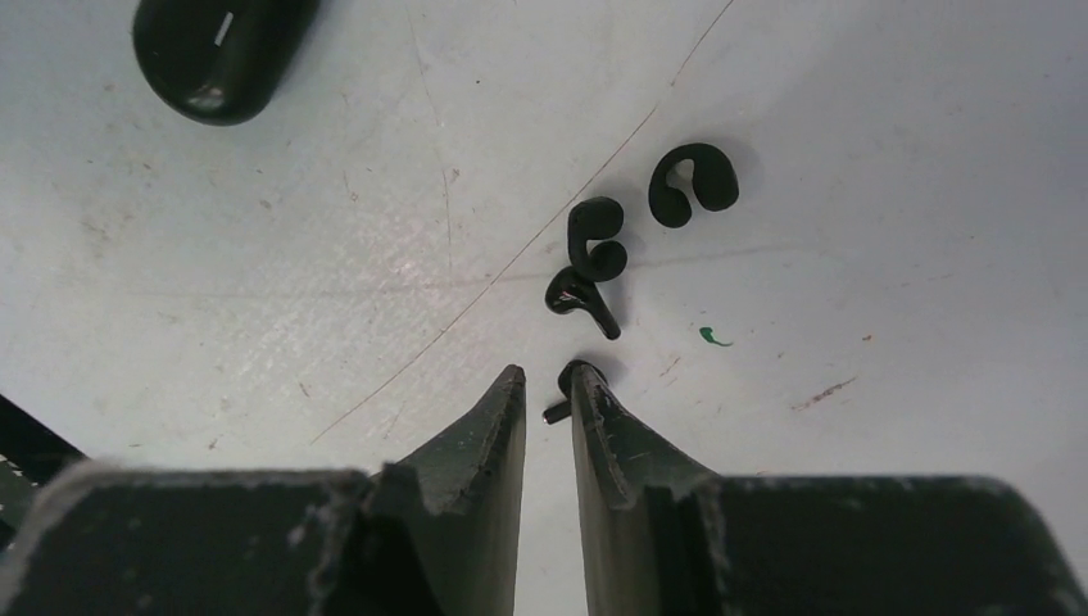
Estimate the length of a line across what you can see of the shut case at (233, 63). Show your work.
Actual span ≈ 4.1 cm
Opposite edges: (139, 63), (290, 63)
Apparent span = 290 − 139 = 151 px
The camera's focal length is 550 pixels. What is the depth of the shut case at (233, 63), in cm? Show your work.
Distance = focal length × actual span ÷ apparent span = 550 × 4.1 ÷ 151 = 14.9 cm
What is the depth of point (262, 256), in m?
0.200
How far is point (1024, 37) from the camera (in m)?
0.146
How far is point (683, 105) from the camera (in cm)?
16.3
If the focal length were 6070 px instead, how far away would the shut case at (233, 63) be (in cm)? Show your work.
Distance = focal length × actual span ÷ apparent span = 6070 × 4.1 ÷ 151 = 164.8 cm
